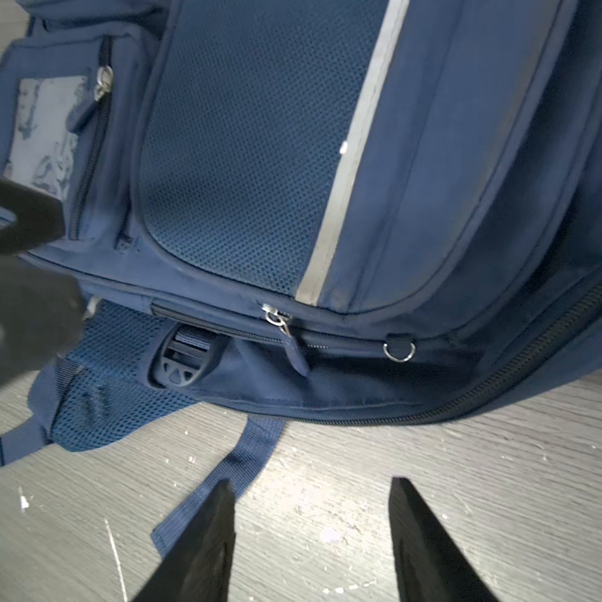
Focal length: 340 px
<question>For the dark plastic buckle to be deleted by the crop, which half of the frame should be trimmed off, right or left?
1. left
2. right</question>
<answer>1.</answer>
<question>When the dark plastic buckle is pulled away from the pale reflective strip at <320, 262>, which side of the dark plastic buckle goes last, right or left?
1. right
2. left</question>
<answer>1.</answer>
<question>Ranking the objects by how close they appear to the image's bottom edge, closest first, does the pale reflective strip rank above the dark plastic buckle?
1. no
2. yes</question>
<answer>1.</answer>
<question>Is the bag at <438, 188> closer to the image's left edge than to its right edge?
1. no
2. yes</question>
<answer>1.</answer>
